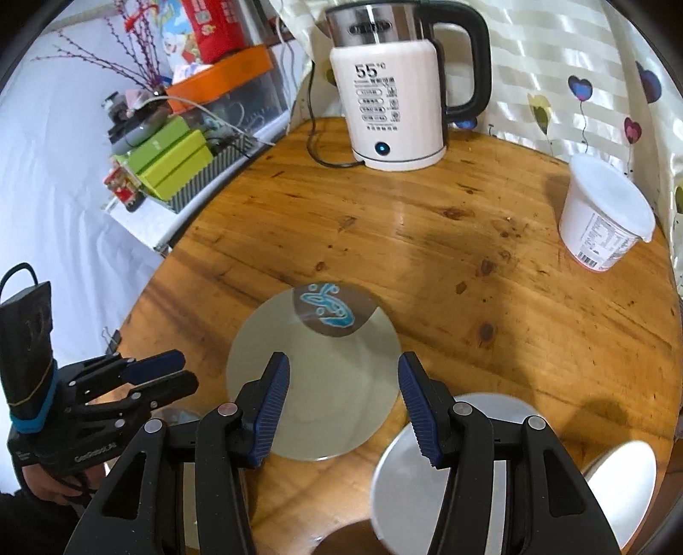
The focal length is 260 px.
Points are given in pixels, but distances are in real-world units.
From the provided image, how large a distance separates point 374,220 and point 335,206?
57 millimetres

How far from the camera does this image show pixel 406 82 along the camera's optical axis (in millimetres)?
215

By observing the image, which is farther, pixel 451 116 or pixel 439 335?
pixel 451 116

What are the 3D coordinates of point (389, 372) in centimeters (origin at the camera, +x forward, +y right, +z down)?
(18.2, 3.5, 6.0)

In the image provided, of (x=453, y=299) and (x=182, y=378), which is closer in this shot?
(x=182, y=378)

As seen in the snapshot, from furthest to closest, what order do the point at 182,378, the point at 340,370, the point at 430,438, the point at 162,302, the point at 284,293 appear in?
the point at 162,302
the point at 284,293
the point at 340,370
the point at 182,378
the point at 430,438

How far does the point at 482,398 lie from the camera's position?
119 mm

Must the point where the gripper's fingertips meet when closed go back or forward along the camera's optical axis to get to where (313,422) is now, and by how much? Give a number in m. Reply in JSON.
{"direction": "forward", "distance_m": 0.054}

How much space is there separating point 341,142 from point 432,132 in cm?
17.6

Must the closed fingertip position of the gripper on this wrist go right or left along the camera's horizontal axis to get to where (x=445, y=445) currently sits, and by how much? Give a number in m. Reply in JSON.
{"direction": "right", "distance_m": 0.030}

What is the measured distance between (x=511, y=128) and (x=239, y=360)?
1.647 ft

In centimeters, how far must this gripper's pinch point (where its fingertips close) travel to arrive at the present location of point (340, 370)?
7.7

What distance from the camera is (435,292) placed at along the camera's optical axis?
0.224 m

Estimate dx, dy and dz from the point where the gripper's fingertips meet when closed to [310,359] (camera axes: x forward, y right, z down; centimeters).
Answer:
(8.3, -2.6, 2.2)

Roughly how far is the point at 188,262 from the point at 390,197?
290mm

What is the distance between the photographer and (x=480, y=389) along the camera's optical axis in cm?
17.3

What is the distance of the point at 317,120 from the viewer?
481mm

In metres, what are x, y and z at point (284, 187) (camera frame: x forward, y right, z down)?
(0.360, -0.083, -0.151)

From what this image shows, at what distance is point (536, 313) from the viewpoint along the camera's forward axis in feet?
0.617

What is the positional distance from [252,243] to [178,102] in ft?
1.425

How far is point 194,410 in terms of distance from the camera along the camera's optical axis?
218 millimetres

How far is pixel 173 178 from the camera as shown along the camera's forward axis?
41.0cm

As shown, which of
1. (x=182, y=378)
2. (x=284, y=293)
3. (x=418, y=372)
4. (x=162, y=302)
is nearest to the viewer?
(x=418, y=372)

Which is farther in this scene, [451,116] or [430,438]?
[451,116]

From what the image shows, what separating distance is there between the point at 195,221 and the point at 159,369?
295mm

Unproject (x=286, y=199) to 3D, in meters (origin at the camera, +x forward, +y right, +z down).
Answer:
(0.343, -0.076, -0.125)

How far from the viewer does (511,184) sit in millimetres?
271
